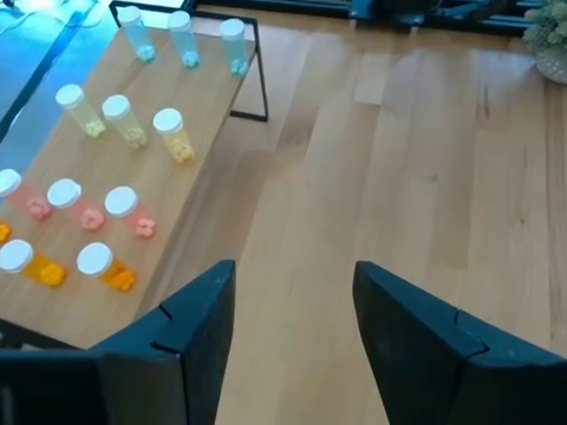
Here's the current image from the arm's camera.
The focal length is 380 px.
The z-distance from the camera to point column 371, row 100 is 0.63 m.
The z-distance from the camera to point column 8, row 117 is 1.85 m.
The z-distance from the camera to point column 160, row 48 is 0.49 m.
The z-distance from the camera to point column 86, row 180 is 0.40 m.
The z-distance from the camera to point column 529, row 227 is 0.52 m.
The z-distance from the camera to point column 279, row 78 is 0.67 m.
